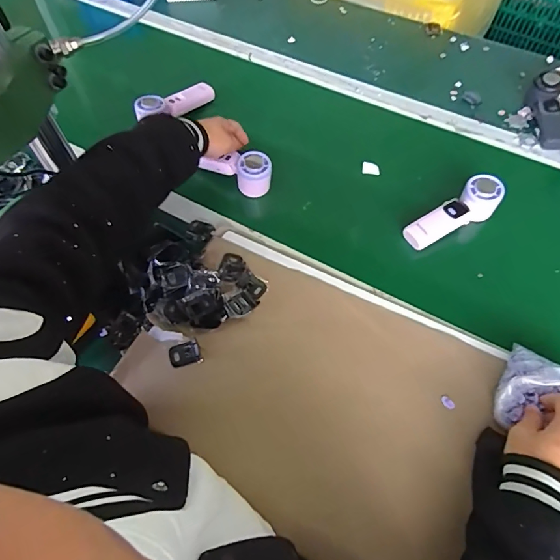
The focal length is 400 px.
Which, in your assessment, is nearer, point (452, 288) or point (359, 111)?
point (359, 111)

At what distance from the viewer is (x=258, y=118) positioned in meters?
0.76

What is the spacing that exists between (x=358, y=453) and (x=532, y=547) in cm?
18.7

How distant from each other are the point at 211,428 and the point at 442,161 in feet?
1.96

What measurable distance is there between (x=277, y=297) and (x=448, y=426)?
27.1 cm

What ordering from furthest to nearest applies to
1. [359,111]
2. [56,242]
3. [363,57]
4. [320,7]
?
[320,7] → [363,57] → [359,111] → [56,242]

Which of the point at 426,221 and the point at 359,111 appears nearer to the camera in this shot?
the point at 426,221

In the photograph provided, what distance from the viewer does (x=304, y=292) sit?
0.57 m

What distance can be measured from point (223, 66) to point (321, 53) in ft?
0.73

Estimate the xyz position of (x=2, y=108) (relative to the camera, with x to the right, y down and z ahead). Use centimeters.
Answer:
(-26.8, -16.6, 38.5)

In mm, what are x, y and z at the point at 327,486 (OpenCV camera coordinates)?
(55, 240, 463)

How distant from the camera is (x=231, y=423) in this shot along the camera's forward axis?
0.50 metres

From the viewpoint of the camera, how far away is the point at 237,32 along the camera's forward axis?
0.95m

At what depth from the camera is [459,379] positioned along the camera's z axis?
1.635 feet

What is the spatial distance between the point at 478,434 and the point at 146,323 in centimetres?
44.1

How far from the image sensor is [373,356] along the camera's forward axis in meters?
0.53

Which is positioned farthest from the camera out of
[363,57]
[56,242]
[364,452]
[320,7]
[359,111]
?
[320,7]

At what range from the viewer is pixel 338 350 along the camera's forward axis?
53.5 cm

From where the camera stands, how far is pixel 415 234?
615 mm

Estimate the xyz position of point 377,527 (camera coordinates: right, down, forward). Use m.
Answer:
(0.105, 0.266, 0.429)

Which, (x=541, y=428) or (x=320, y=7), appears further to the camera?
(x=320, y=7)

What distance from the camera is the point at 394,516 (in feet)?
1.42

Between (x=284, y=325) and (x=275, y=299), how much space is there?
0.133 feet
